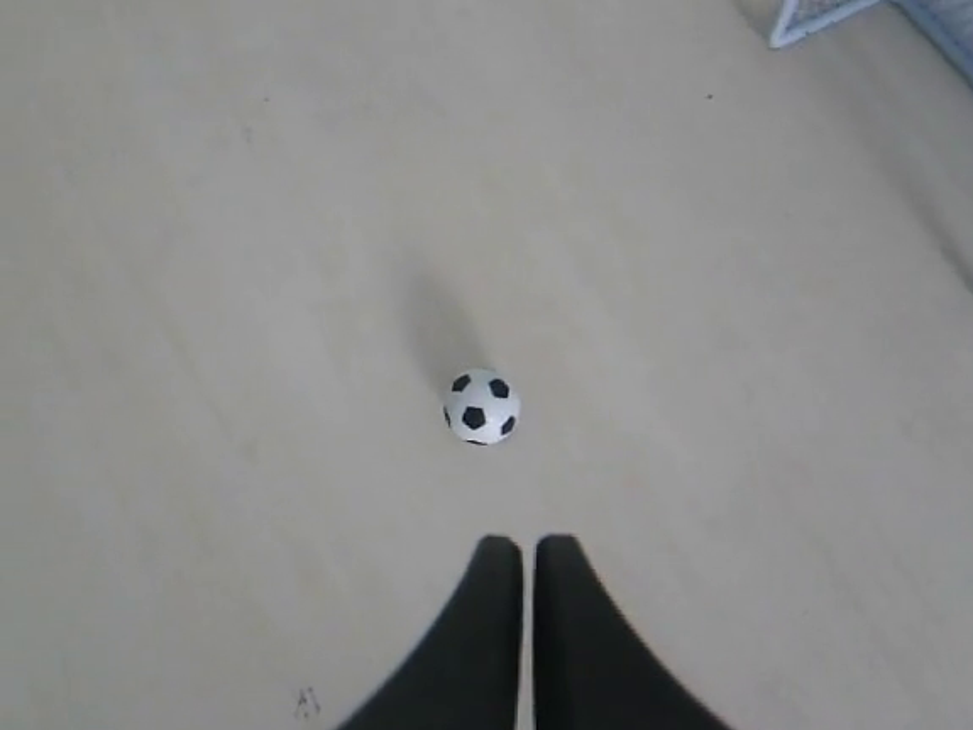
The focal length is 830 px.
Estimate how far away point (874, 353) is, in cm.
42.3
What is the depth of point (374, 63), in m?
0.473
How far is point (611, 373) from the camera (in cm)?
41.4
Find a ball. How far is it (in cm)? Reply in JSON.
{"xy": [483, 405], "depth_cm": 37.1}
